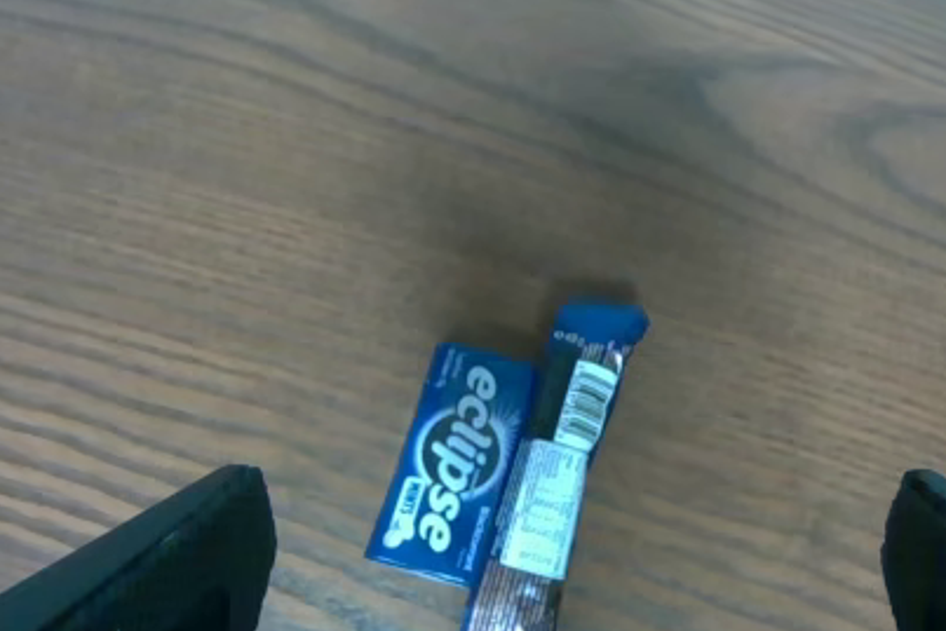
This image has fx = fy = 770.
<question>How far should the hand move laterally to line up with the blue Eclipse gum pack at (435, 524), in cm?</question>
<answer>Left by 4.5 centimetres</answer>
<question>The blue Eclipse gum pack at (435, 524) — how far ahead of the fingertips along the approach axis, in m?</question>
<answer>Around 0.112 metres</answer>
